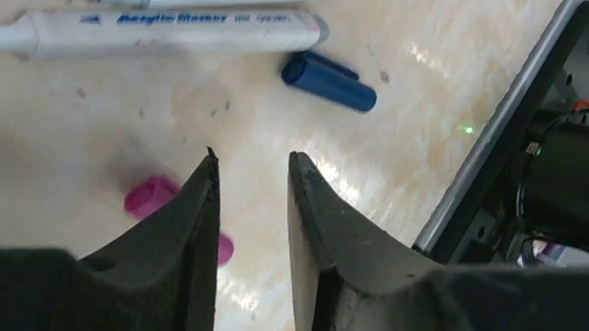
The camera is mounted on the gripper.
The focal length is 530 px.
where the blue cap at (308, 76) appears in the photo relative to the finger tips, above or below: above
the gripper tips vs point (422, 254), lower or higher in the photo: higher
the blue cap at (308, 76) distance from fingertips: 1.6 in
